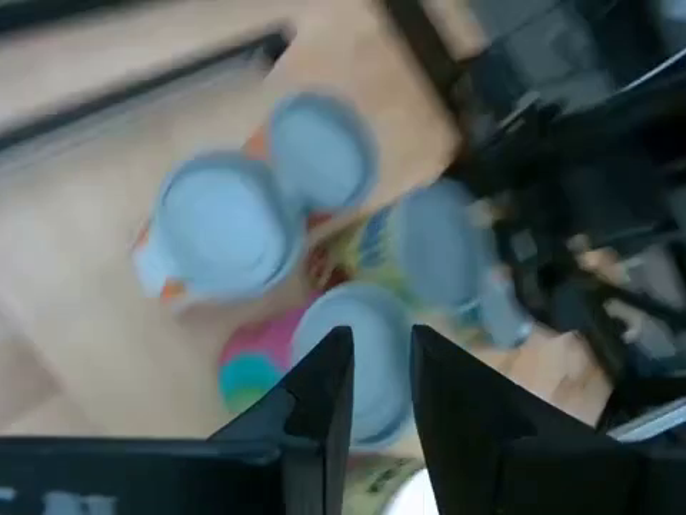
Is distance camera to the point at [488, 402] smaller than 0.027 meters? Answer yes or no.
no
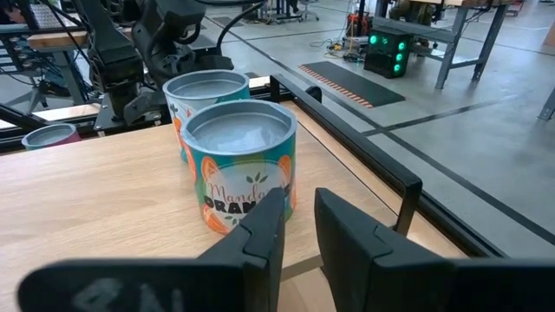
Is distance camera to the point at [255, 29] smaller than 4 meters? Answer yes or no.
no
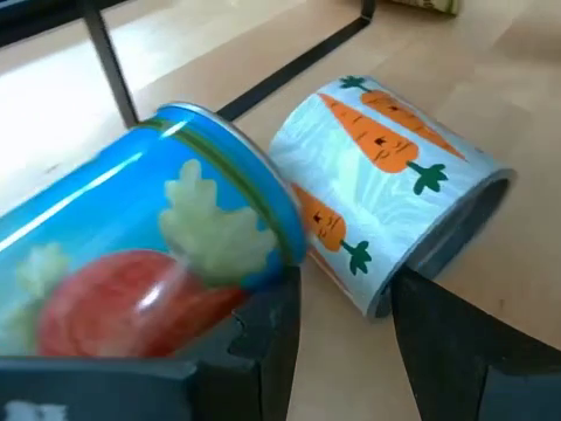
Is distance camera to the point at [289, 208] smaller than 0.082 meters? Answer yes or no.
no
